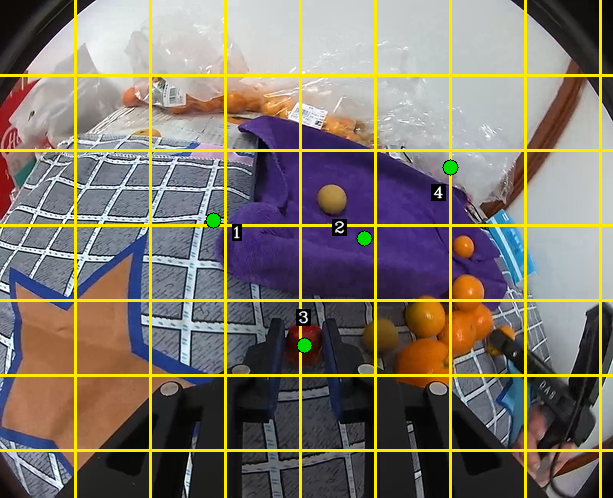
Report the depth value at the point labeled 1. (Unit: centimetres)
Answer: Somewhere near 15.8 cm.
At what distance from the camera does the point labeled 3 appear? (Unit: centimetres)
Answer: I'd estimate 11.1 cm.
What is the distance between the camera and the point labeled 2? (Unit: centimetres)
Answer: Looks like 21.1 cm.
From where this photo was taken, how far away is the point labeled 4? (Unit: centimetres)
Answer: Somewhere near 34.6 cm.
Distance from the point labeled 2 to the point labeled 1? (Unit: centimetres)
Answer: Looks like 13.2 cm.
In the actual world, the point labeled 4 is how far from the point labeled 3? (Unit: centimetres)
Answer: Roughly 42.3 cm in a straight line.
